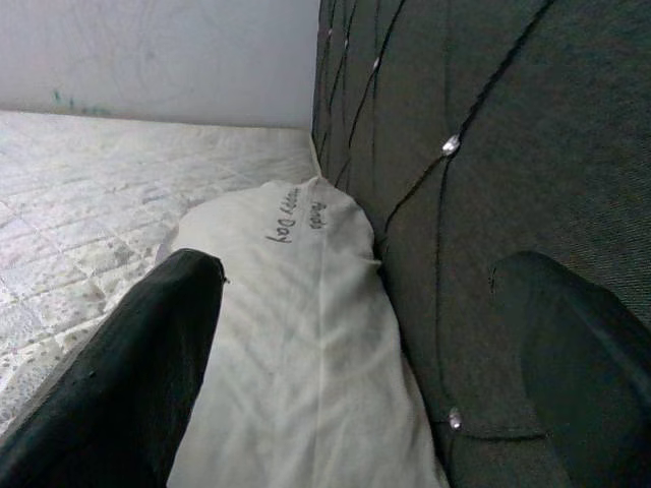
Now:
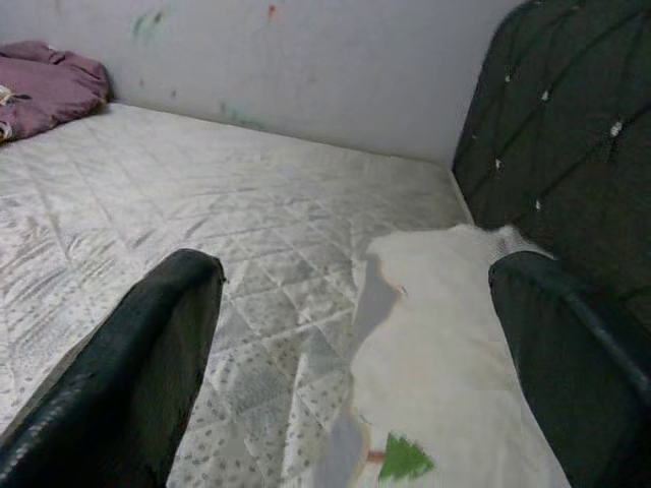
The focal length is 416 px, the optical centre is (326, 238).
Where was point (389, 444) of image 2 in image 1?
hidden
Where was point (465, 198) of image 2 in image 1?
[318, 159]
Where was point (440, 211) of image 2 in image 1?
[290, 175]
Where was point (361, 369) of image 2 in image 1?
hidden
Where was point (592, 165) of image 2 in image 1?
[370, 103]
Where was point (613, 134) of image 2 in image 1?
[376, 69]
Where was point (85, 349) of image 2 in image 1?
on the gripper
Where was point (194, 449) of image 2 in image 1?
out of view
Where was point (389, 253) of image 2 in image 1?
[188, 222]
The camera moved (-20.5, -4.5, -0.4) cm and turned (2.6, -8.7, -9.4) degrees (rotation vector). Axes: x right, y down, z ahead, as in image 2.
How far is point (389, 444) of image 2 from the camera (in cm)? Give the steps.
Match in image 1: hidden, so can't triangulate
Depth by eye ≈ 36.8 cm
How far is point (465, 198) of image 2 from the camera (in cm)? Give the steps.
Match in image 1: (318, 159)
Lens distortion: small
With the camera's turn undone = (318, 159) rotated by (-2.6, 8.7, 9.4) degrees = (393, 183)
Shift in x = 393 − 465 = -72 px
Pixels from centre = 393 − 326 = 67 px
Depth = (focal length × move right − pixels from centre × move ahead) ÷ shift = (416 × (-20.5) − 67 × (-0.4)) ÷ (-72) = (-8528 − (-26.8)) ÷ (-72) = -8501.2 ÷ (-72) = 118.1 cm
